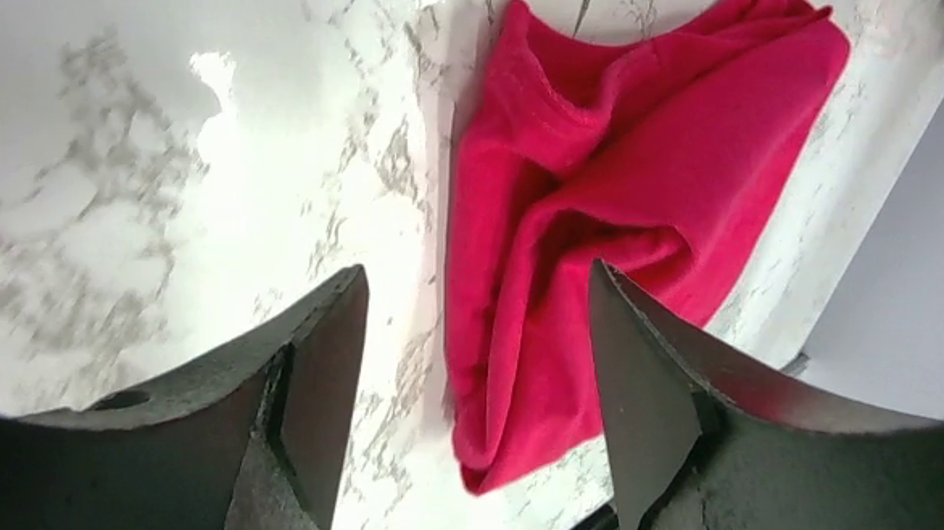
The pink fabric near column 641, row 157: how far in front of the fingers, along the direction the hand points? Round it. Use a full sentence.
Along the tool axis, the pink fabric near column 641, row 157 sits beyond the tool tip by 7 centimetres.
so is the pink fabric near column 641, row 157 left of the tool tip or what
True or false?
false
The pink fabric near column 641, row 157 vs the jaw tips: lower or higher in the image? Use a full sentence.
The pink fabric near column 641, row 157 is higher in the image.
